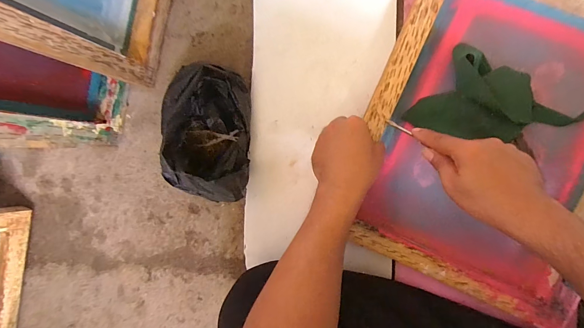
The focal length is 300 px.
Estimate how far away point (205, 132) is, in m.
0.414
